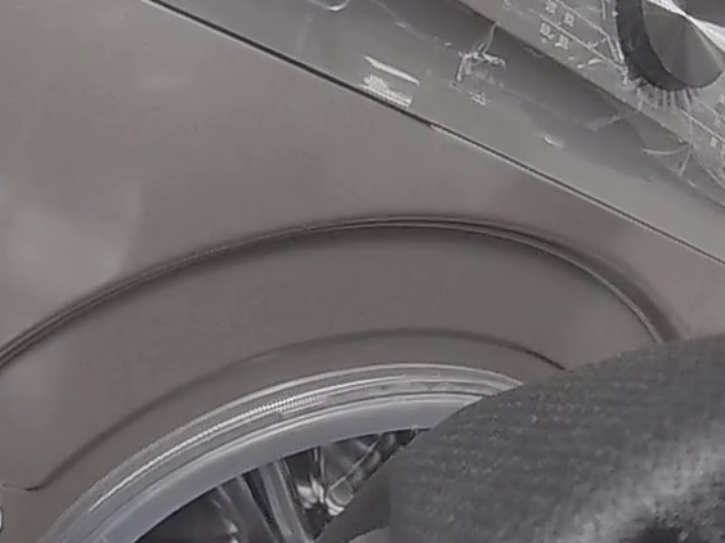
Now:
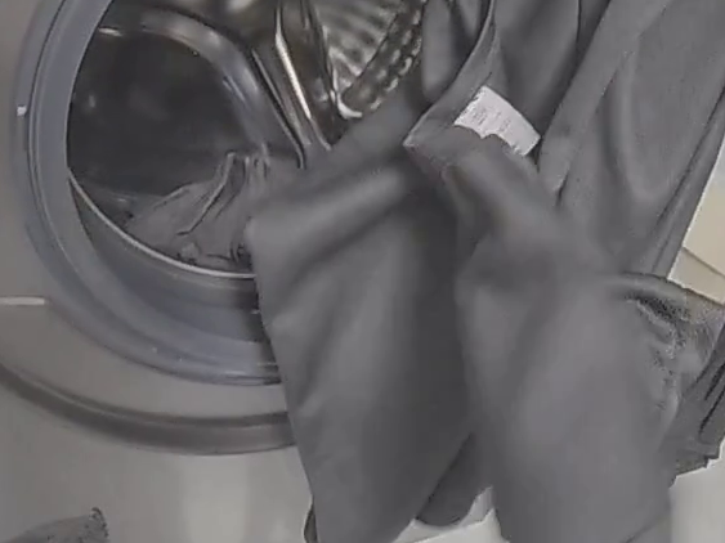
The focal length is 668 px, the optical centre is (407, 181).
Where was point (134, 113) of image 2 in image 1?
hidden
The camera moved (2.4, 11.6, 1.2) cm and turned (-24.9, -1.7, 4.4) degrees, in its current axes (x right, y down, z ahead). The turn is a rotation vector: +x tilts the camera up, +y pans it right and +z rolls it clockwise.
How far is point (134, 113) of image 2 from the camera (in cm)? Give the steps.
Same point in image 1: hidden, so can't triangulate
Depth by eye ≈ 60.2 cm
